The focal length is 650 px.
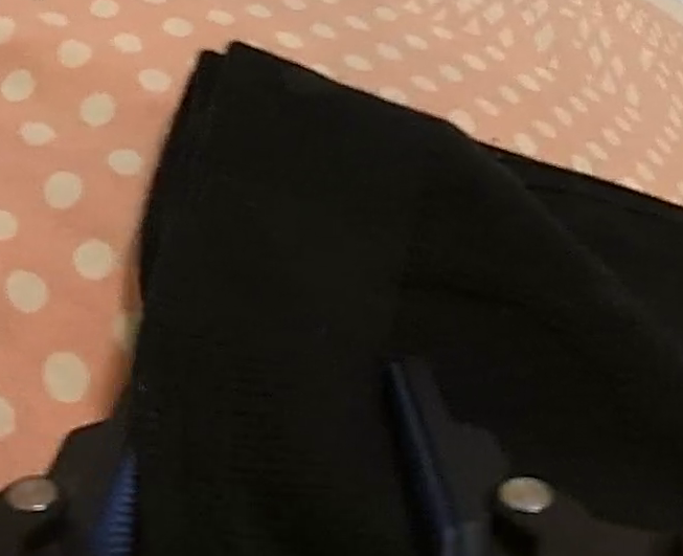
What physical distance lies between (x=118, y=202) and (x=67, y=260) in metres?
0.02

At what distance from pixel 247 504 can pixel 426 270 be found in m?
0.06

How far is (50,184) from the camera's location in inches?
5.48

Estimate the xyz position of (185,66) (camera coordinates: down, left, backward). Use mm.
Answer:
(-60, 44, -174)

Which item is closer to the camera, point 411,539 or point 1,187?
point 411,539

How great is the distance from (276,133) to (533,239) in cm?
6.3

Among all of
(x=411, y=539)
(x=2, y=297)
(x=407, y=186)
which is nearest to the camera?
(x=411, y=539)

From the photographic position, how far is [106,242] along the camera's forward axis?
0.14 meters

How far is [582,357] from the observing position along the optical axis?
0.14m

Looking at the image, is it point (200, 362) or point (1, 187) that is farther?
point (1, 187)

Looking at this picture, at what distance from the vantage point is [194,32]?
185 mm

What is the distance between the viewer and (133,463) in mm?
94

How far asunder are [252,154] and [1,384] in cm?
7.2

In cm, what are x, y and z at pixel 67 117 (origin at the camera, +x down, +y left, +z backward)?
(-4.0, 7.0, -15.1)

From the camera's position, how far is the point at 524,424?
0.13 m

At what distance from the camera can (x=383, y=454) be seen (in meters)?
0.11

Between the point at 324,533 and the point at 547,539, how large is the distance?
4.0cm

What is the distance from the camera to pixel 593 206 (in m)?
0.17

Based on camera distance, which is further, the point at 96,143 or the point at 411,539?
the point at 96,143

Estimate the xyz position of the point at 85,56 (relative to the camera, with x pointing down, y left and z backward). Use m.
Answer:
(-0.062, 0.072, -0.163)

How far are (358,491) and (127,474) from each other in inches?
1.49

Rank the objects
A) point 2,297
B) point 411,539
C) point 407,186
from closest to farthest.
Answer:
point 411,539, point 2,297, point 407,186

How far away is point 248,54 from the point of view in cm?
14.8
